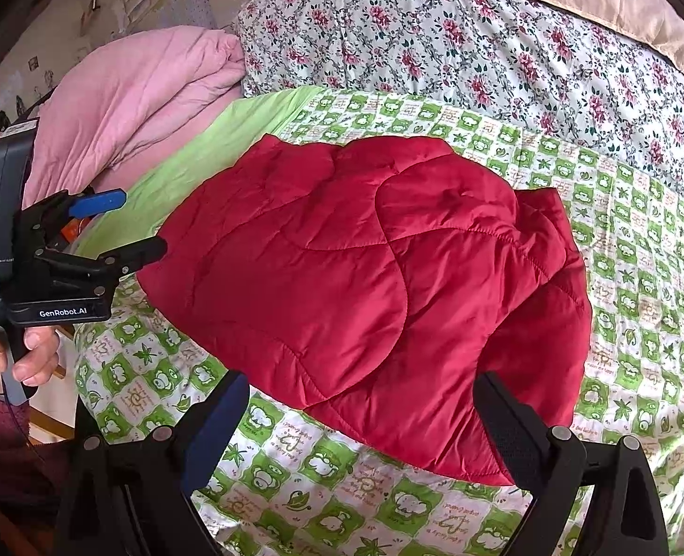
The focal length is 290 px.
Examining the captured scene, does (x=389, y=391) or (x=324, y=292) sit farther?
(x=324, y=292)

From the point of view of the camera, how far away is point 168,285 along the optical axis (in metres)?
0.282

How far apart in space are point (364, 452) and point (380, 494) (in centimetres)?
4.2

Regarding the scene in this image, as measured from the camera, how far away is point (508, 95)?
1.282 feet

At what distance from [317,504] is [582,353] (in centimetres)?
24.9

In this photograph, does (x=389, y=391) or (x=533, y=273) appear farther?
(x=533, y=273)

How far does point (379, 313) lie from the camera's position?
198 millimetres

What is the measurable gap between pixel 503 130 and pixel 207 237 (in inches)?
20.50

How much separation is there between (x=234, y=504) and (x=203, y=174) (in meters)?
0.615

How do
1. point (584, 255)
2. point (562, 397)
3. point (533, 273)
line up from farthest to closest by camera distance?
1. point (584, 255)
2. point (533, 273)
3. point (562, 397)

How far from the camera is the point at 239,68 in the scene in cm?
63.9

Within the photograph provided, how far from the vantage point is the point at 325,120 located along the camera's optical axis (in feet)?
1.856

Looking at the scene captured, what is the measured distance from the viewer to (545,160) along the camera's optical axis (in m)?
0.379

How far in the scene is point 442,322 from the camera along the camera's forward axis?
0.187m

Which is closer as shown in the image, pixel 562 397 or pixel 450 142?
pixel 562 397

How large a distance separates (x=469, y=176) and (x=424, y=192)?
0.193 feet

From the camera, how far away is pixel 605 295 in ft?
0.775

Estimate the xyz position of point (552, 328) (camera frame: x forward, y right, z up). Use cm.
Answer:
(16.6, 15.1, -3.5)

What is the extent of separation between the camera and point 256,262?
24.1cm

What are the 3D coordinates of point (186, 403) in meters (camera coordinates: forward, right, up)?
(0.265, -0.175, -0.136)

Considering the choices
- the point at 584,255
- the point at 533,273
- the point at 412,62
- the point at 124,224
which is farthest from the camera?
the point at 124,224

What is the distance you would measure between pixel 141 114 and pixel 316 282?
2.063ft

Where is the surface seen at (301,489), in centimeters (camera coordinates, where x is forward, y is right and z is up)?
(20.8, -3.9, -18.9)
